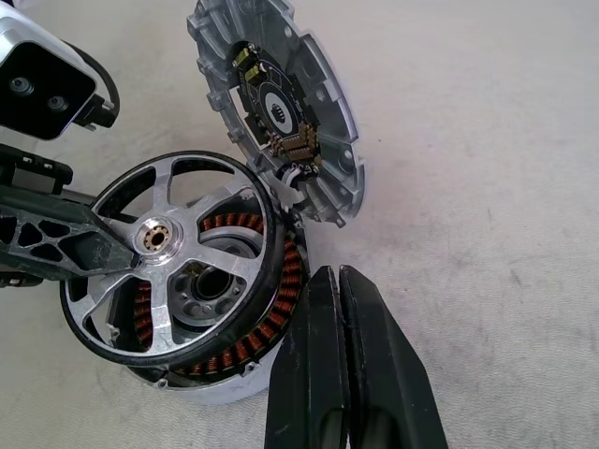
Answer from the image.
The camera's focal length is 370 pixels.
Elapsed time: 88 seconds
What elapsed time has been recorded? The recorded elapsed time is 88 seconds.
How far into the scene is the housing @ (243, 352), counting from the camera? 11.9 centimetres.
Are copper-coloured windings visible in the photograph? Yes, they are.
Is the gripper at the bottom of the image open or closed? The gripper appears to be closed.
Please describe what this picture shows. The picture shows a disassembled motor with a spoked metal rotor, copper-coloured windings and a tilted metal cover bearing a circuit board, with black gripper fingers in front and another robotic device reaching in from the left.
